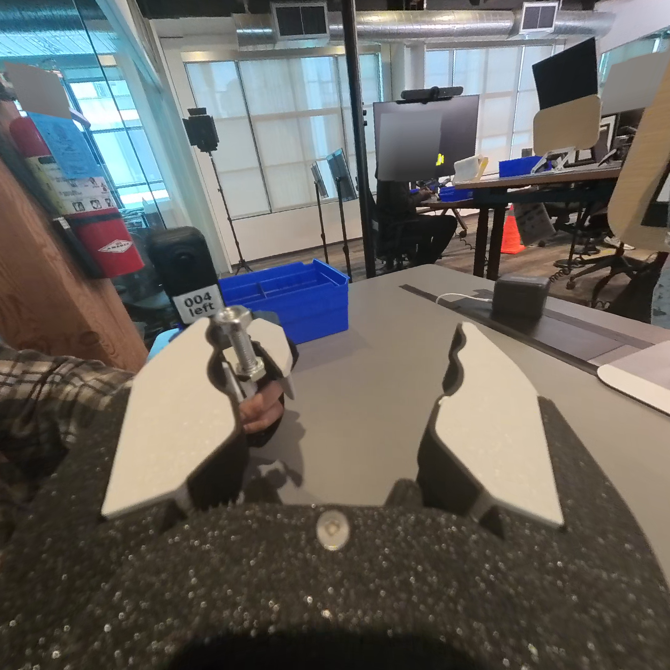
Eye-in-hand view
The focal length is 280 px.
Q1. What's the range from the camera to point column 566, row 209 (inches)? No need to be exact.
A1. Approximately 118 inches.

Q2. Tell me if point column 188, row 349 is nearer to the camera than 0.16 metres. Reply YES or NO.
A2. YES

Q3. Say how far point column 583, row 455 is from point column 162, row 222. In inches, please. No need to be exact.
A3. My estimate is 186 inches.

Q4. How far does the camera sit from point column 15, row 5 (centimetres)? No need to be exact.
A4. About 246 centimetres from the camera.

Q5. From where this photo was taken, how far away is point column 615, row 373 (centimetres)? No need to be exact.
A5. Maybe 33 centimetres.

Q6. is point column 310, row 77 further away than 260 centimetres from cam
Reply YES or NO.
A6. YES

